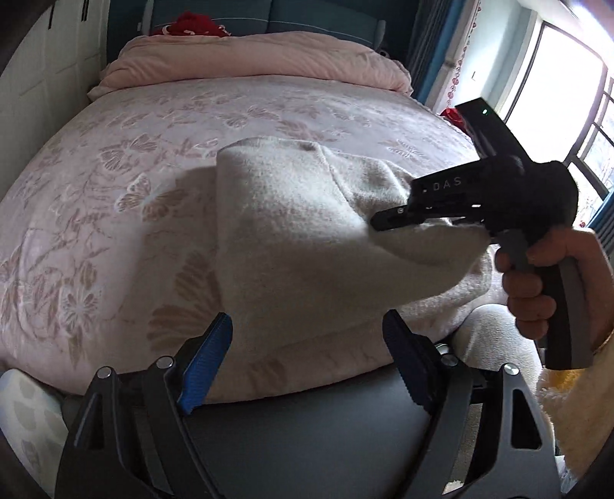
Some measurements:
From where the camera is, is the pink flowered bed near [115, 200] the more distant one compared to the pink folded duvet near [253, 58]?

No.

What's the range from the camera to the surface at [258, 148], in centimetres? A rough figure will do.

24

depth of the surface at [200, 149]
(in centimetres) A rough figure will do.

33

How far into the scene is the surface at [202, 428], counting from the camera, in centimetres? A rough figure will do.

13

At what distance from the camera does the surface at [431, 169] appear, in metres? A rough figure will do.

0.48

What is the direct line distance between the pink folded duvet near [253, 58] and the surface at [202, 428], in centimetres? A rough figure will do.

117

